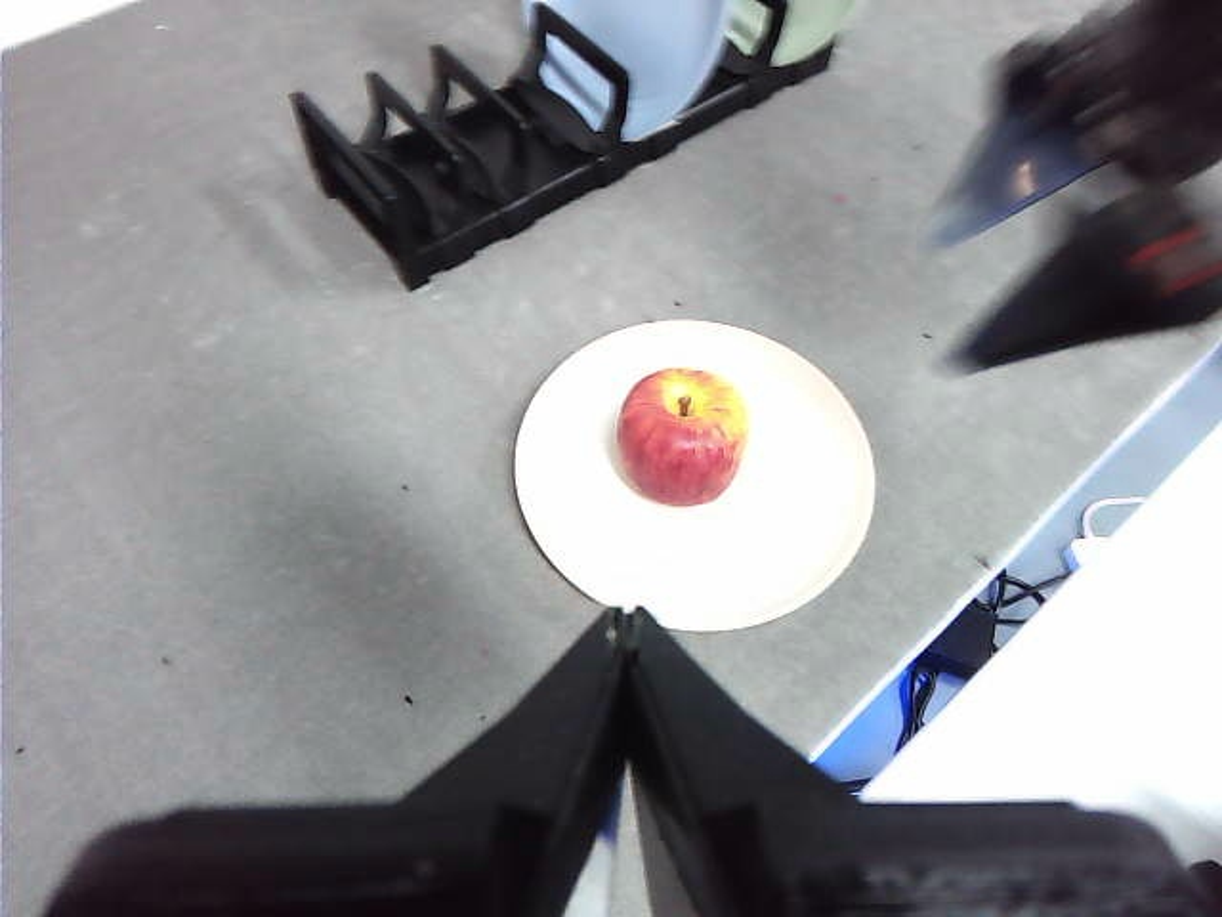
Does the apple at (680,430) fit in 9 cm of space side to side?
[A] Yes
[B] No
[A]
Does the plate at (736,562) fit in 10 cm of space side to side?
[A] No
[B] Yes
[A]
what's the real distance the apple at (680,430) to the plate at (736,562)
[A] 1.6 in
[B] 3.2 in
[B]
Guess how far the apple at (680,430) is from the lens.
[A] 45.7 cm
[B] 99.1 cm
[A]
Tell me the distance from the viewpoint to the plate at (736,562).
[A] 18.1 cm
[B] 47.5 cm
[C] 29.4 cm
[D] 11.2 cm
[B]
